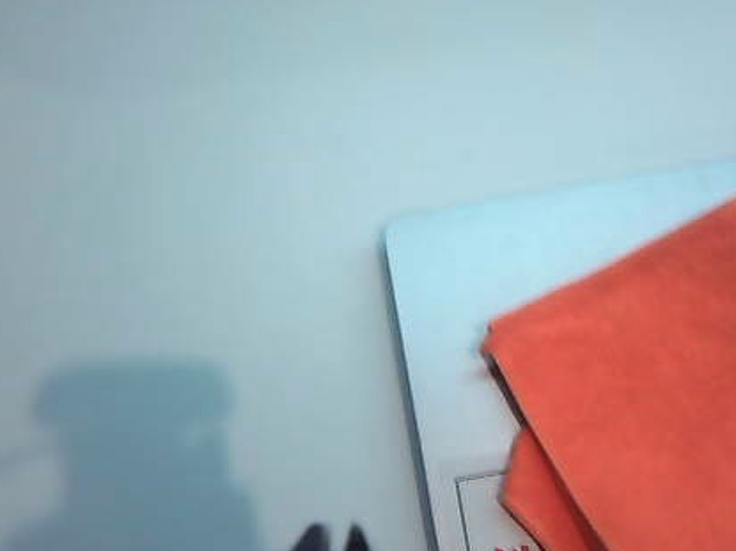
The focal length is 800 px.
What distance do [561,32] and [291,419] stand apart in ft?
0.942

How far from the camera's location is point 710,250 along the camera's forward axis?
1.307 feet

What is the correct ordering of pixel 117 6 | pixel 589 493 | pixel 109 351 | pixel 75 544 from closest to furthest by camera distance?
pixel 589 493, pixel 75 544, pixel 109 351, pixel 117 6

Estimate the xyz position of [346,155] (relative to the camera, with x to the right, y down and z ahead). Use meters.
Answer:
(-0.013, -0.073, 0.483)

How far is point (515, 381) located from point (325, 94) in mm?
216

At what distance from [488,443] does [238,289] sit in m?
0.165

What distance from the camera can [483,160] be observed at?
1.556ft

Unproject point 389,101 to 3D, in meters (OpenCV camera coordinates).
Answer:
(0.013, -0.107, 0.491)

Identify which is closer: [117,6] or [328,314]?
[328,314]

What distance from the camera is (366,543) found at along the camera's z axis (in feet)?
1.373

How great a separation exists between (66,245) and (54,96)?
101mm

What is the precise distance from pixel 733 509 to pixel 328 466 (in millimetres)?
198

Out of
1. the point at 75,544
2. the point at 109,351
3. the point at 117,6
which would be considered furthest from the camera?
the point at 117,6

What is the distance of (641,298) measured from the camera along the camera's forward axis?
40.6 cm

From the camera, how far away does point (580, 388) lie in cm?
39.7

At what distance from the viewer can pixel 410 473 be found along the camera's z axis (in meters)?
0.426

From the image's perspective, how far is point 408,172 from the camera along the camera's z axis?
0.476 metres

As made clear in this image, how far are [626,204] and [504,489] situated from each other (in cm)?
16.8

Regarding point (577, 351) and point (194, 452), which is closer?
point (577, 351)

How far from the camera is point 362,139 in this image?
0.485 metres

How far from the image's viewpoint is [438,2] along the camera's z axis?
0.509 metres

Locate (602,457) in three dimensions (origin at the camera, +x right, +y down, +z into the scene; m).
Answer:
(0.112, 0.087, 0.383)
